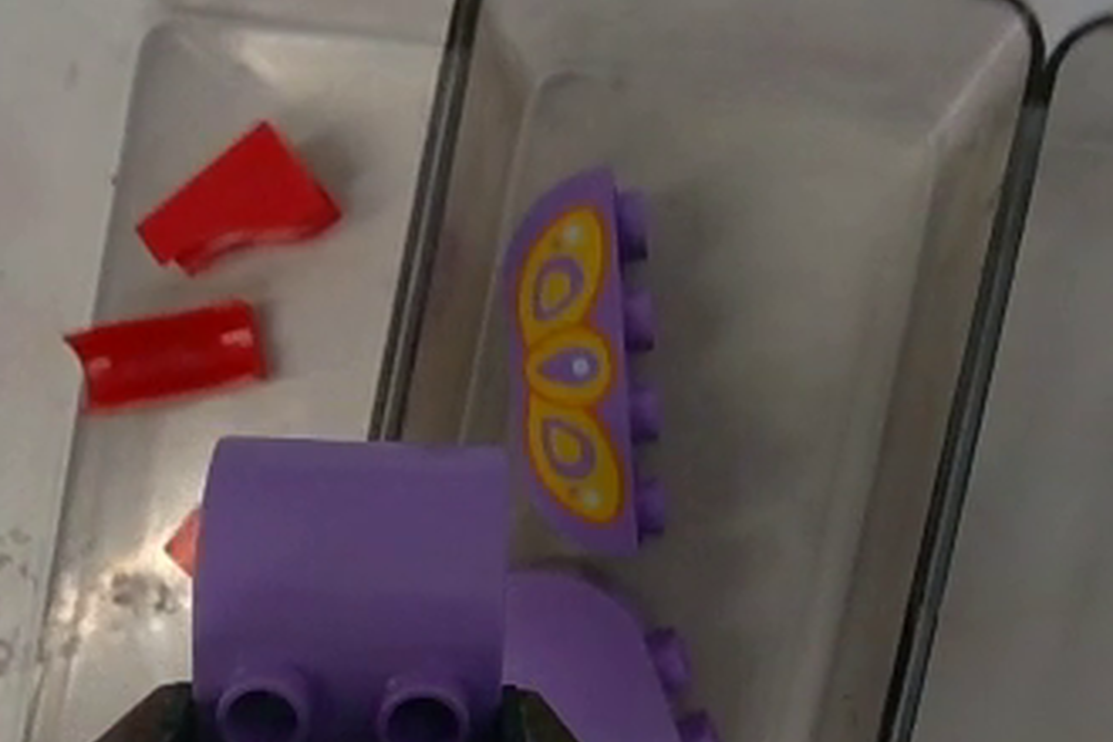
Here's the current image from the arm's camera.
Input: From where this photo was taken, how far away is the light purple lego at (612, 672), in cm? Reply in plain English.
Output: The camera is 21.3 cm from the light purple lego at (612, 672).
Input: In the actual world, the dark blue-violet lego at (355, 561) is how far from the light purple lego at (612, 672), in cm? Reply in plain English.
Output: 9.0 cm
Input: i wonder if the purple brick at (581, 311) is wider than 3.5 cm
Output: Nope.
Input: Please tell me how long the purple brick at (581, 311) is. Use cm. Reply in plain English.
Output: I'd guess 6.1 cm.
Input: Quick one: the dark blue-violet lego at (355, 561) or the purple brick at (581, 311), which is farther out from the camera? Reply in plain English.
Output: Looks like the purple brick.
